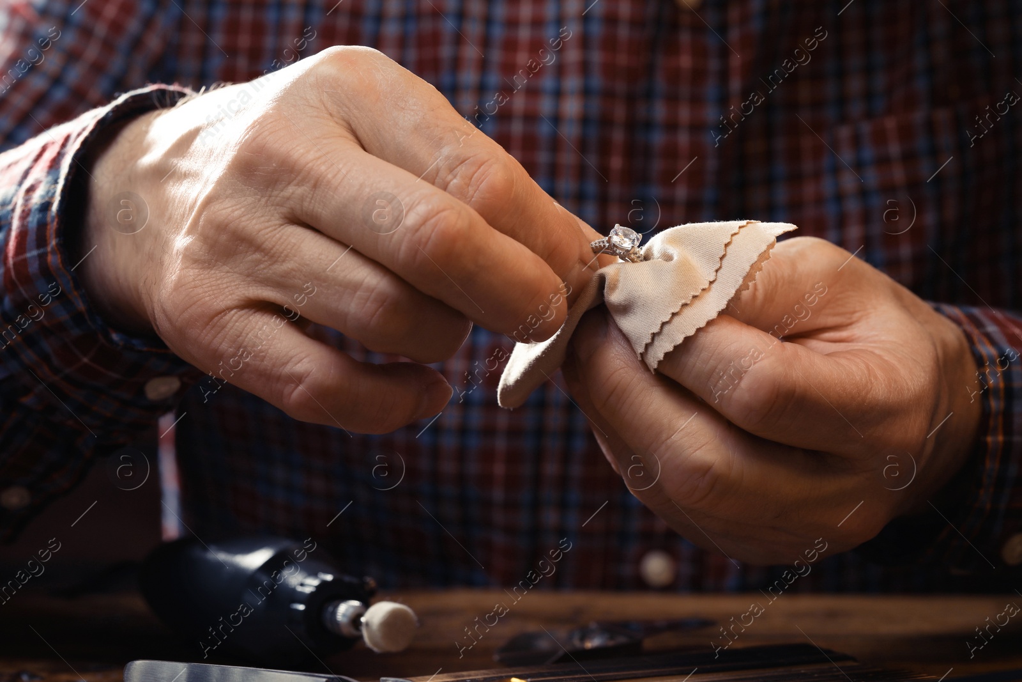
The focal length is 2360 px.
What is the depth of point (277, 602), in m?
0.579
